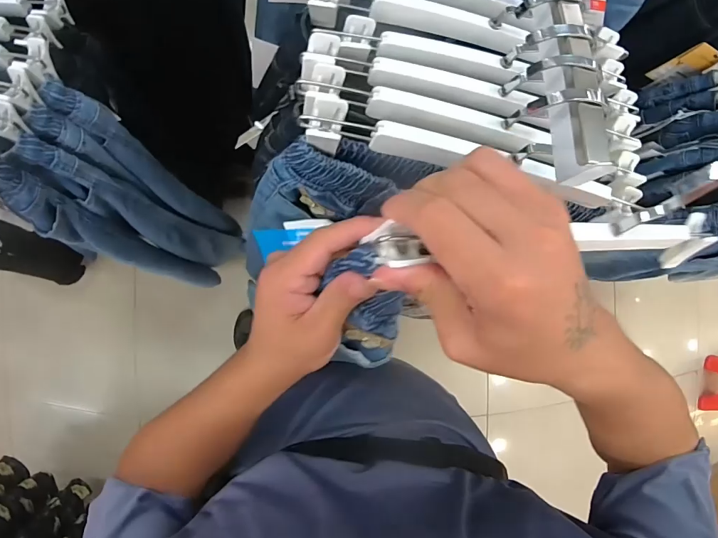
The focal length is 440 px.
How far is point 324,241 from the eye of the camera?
256mm

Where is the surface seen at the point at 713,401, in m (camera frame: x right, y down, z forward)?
(1.831, 0.756, 1.652)

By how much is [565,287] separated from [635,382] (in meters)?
0.099

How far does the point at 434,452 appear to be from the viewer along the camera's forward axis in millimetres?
354

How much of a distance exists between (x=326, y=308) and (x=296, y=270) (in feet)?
0.096

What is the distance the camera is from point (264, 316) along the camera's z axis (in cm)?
28.4

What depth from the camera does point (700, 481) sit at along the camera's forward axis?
8.92 inches

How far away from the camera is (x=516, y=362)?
17.9 cm

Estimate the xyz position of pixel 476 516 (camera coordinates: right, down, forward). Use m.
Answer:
(0.078, 0.178, 0.265)

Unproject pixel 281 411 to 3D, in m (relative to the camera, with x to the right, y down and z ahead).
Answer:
(-0.078, 0.141, 0.410)

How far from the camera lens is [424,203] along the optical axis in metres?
0.180

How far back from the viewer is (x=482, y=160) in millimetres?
189

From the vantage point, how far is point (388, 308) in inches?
11.28

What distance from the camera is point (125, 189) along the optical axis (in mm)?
480

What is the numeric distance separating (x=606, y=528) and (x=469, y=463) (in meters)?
0.143
